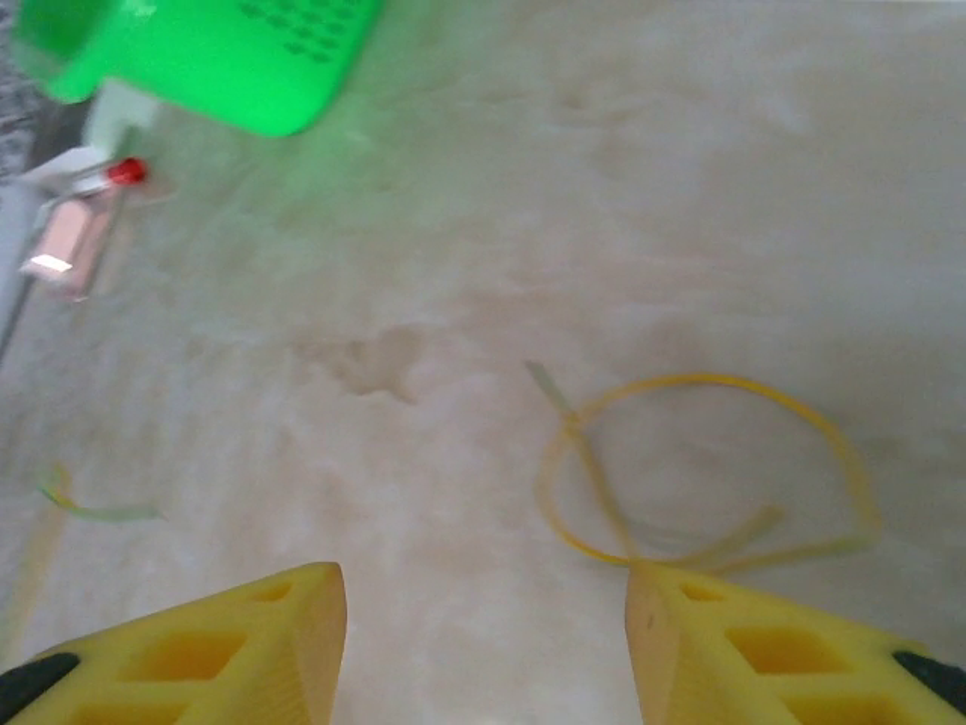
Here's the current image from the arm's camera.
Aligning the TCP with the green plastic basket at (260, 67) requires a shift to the left.
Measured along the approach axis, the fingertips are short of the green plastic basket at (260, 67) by 8 inches.
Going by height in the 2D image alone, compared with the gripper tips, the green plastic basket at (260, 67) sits higher.
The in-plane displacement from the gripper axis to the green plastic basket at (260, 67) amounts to 4 inches left and 3 inches up.
